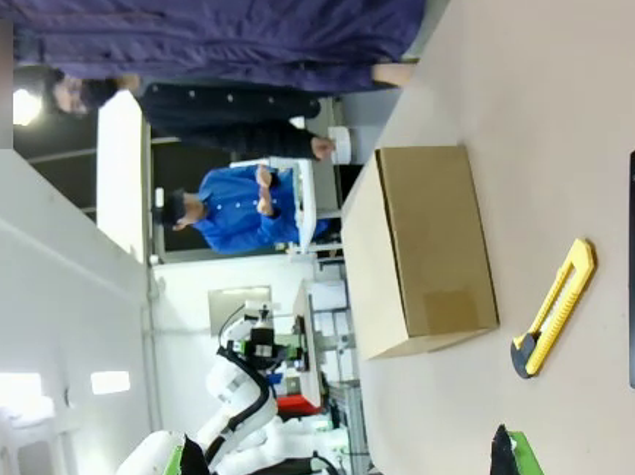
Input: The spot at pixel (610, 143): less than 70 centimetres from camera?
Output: yes
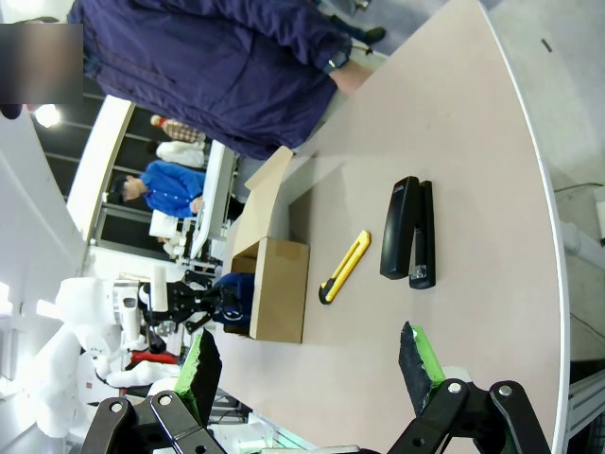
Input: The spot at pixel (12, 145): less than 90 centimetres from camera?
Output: no
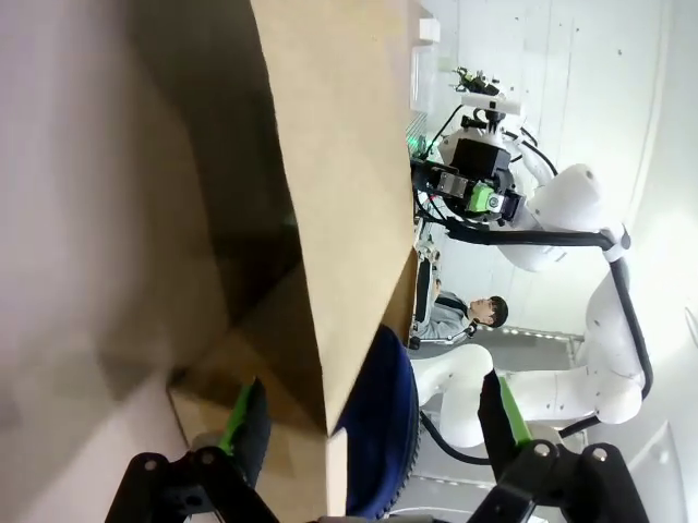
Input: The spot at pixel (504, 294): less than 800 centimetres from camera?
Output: yes
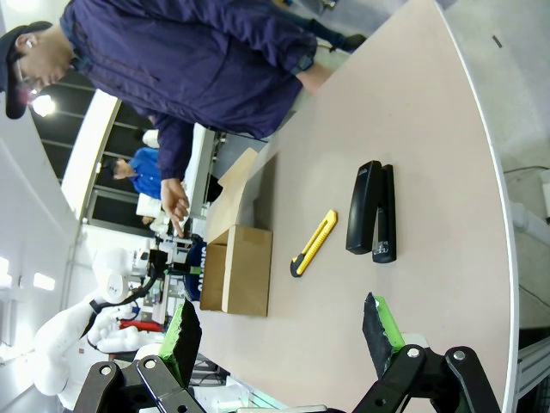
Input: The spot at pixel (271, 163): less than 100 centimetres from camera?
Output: yes
